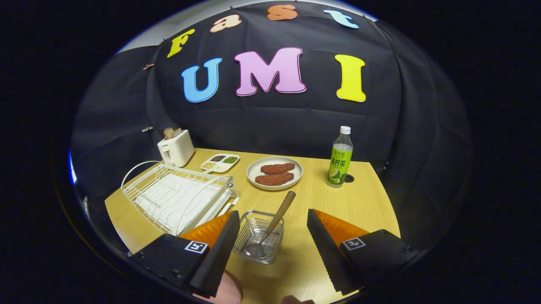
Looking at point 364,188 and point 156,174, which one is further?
point 156,174

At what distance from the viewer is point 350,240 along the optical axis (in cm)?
6.6

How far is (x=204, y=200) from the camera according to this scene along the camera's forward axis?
0.369m

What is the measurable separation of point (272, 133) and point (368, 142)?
51.9cm

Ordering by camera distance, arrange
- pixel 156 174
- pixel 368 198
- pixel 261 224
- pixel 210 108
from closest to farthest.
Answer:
pixel 261 224
pixel 368 198
pixel 156 174
pixel 210 108

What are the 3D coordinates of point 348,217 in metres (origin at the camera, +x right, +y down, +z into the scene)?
(0.186, 0.172, 0.278)

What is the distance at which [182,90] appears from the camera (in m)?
0.647

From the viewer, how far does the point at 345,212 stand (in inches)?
11.73

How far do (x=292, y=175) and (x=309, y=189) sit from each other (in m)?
0.077

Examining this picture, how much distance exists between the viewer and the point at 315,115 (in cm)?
60.2

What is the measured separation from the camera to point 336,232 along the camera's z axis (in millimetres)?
86

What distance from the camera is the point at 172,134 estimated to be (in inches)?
21.76

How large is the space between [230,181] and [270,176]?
0.146 metres

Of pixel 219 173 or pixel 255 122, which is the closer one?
pixel 219 173

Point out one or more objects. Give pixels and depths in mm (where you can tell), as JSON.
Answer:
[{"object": "green drink bottle", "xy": [340, 158], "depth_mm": 350}, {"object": "wooden table", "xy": [359, 202], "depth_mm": 316}, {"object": "small wire basket", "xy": [250, 236]}, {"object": "spoon", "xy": [282, 209], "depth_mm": 203}, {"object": "white plate", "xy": [255, 168], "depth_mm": 518}, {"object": "white wire dish rack", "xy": [177, 196]}]

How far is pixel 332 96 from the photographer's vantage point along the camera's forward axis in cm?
54.1

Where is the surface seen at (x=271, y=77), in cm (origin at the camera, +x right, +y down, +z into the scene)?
(-1.2, -43.6, 55.0)

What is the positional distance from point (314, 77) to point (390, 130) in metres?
0.518
